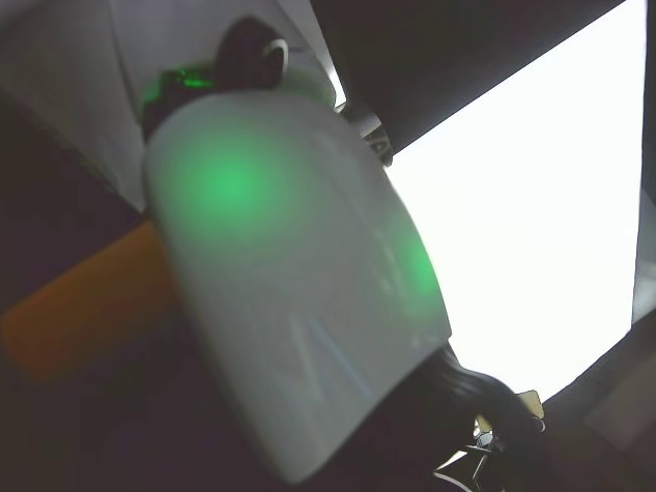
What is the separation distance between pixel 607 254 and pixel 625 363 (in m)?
1.457

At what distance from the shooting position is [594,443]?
4.425 feet

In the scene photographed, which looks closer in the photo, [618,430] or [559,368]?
[559,368]

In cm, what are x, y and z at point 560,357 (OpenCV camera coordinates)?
(40.1, 19.2, 55.4)

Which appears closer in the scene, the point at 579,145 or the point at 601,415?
the point at 579,145

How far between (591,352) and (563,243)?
0.936 ft

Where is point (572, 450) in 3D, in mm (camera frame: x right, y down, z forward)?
(1091, 907, 1379)

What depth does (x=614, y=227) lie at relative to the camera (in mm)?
481

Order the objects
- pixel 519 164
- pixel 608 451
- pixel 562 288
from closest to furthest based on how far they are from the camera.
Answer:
pixel 519 164 → pixel 562 288 → pixel 608 451

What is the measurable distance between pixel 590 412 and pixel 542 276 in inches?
58.40

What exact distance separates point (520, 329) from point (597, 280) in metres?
0.158

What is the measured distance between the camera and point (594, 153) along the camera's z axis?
0.401m

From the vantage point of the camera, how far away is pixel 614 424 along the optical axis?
1.347m

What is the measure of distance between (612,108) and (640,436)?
5.391 feet

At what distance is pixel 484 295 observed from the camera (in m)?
0.434

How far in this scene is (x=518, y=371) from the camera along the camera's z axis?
52.5 centimetres

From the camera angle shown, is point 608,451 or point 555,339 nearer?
point 555,339

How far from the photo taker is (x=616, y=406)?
1376mm

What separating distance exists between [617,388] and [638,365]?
0.151 metres

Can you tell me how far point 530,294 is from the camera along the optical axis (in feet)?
1.535

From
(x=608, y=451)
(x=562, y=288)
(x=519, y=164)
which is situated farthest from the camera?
(x=608, y=451)

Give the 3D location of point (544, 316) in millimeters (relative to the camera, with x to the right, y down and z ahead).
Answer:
(332, 107, 500)

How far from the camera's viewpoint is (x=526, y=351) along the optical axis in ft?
1.688
